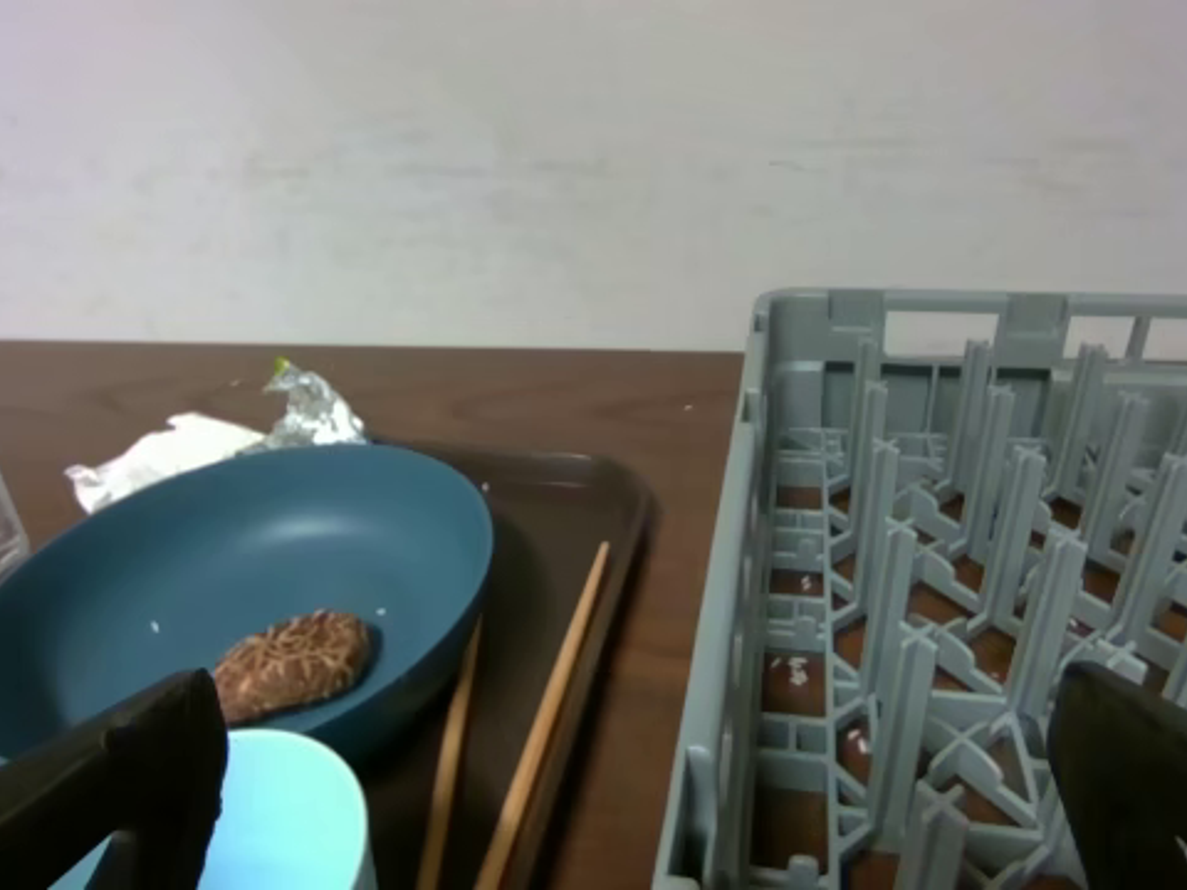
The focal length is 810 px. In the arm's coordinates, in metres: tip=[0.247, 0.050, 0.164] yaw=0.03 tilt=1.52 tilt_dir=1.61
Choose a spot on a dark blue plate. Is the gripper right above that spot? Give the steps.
Dark blue plate: at (280, 535)
Where the gripper would land: below the picture
Offset right in the picture ≈ -0.194 m
Offset up in the picture ≈ 0.266 m
Picture right, in the arm's axes = (cos(yaw), sin(yaw)) = (cos(0.03), sin(0.03)) = (1.000, 0.030)
Picture up, in the arm's axes = (-sin(yaw), cos(yaw)) = (-0.030, 1.000)
Move = offset right × picture right + offset up × picture up = -0.194 × (1.000, 0.030) + 0.266 × (-0.030, 1.000) = (-0.202, 0.260) m
Target = tip + move = (0.247, 0.050) + (-0.202, 0.260) = (0.045, 0.310) m
Distance to move = √((-0.202)² + 0.260²) = 0.329 m
Lined up (within 0.02 m)? 0.329 ≥ 0.02, so no
